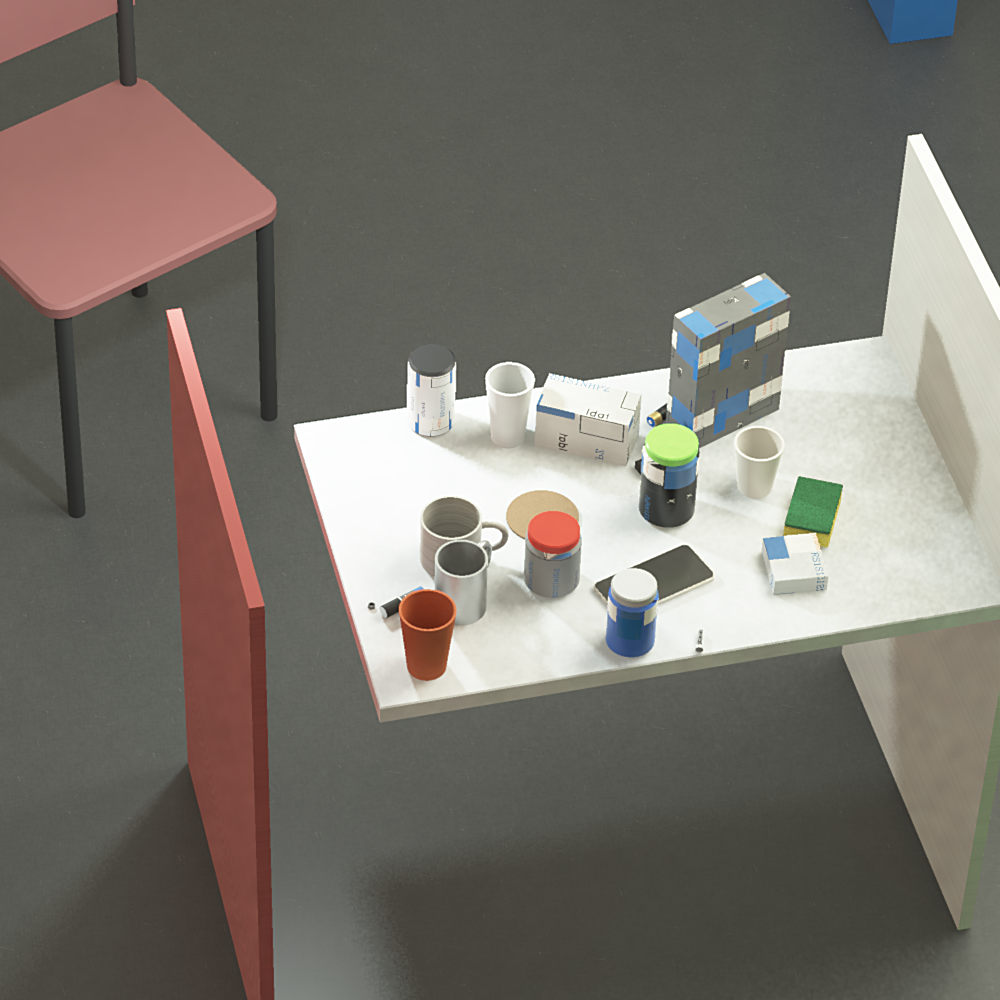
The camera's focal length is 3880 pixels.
Query: What distance is pixel (758, 411) from the camera at?
Result: 5.45 m
Query: What's the depth of the cup seen at (427, 632) in this frame?
Result: 5.02 m
Query: Less than 9 m between the lens and the box seen at (587, 419)?
Result: Yes
